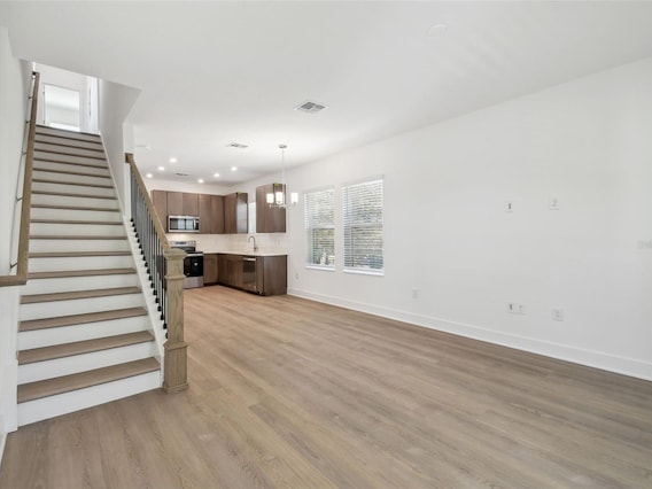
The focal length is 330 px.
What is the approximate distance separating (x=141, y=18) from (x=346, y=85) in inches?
68.6

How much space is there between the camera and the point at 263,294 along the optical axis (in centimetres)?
665

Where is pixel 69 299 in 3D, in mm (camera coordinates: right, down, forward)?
(-2303, 488, 2849)

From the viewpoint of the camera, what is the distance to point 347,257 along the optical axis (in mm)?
5734

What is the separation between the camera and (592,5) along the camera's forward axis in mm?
2221

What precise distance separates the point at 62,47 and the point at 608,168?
4725mm

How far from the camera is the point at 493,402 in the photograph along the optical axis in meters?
2.50

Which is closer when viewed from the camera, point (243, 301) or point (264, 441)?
point (264, 441)

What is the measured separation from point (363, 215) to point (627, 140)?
3176 mm

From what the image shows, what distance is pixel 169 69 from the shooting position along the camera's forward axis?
2.82 m

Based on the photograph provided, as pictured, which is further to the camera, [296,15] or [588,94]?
[588,94]

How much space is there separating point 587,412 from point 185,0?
12.6 ft

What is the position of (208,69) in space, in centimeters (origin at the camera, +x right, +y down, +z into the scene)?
(-103, -153, 283)

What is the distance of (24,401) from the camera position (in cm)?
210

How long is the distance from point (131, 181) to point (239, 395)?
9.87 ft

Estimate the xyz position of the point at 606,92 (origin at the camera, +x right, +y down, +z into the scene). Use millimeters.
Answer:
(2533, -1378, 3110)

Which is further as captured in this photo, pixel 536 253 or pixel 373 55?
pixel 536 253

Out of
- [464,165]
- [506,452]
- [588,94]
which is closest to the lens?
[506,452]

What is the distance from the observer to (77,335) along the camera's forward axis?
2.69 metres

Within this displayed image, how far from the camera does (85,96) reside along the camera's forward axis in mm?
7539

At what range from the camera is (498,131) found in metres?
3.78

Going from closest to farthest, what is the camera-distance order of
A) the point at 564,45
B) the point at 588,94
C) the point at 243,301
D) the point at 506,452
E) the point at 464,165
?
the point at 506,452 → the point at 564,45 → the point at 588,94 → the point at 464,165 → the point at 243,301

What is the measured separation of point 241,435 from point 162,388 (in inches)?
39.2
